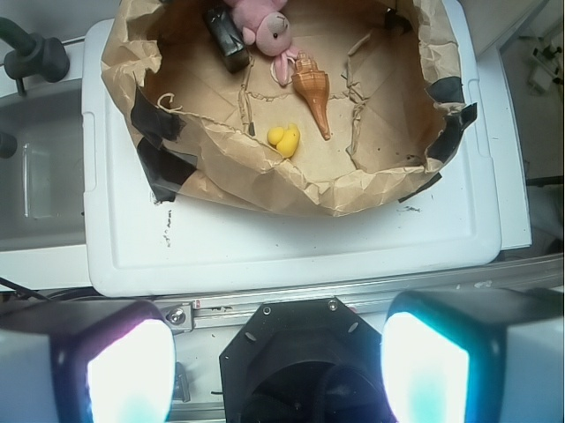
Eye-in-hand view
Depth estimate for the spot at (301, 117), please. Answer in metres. 0.292 metres
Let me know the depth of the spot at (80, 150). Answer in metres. 0.294 metres
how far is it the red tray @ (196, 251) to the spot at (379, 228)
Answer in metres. The camera can't see the red tray from here.
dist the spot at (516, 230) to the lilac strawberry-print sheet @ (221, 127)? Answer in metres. No lilac strawberry-print sheet in view, so I can't say.
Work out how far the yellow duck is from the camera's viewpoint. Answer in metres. 0.273 metres
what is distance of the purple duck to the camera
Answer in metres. I don't see any purple duck in this image.
